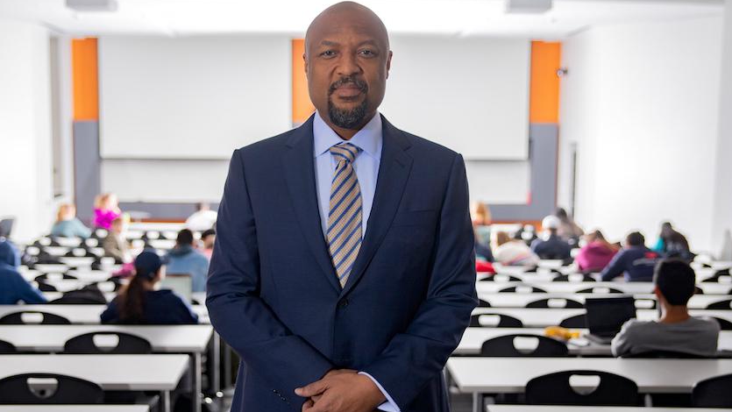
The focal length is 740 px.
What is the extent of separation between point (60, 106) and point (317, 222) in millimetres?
14124

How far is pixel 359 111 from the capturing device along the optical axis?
1.62 m

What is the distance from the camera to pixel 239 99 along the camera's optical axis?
14459 mm

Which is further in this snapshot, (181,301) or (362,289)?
(181,301)

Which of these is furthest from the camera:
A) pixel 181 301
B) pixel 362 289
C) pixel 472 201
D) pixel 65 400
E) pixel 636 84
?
pixel 472 201

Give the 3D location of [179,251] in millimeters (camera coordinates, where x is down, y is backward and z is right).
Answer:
(366, -5980, -1516)

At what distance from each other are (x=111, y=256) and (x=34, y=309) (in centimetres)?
318

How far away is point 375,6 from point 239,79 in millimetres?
4101

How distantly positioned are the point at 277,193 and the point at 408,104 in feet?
43.0

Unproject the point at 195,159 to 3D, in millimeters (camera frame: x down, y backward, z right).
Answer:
(-914, -14639, -3379)

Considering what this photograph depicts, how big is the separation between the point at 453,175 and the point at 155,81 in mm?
13637

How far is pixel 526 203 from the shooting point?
590 inches

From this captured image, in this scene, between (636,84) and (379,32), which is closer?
(379,32)

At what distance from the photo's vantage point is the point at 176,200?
48.0ft

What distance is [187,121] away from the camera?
14498 millimetres

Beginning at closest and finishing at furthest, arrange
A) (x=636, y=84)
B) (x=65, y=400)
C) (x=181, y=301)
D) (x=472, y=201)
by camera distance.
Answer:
(x=65, y=400)
(x=181, y=301)
(x=636, y=84)
(x=472, y=201)

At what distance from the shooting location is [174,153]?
14591mm

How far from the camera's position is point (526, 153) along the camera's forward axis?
48.3 ft

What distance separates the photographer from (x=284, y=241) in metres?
1.62

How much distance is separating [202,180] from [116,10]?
4.85 metres

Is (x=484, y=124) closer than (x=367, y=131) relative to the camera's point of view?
No

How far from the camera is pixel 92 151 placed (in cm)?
1472

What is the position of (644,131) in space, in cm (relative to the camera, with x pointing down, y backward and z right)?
(-122, -1217, 461)
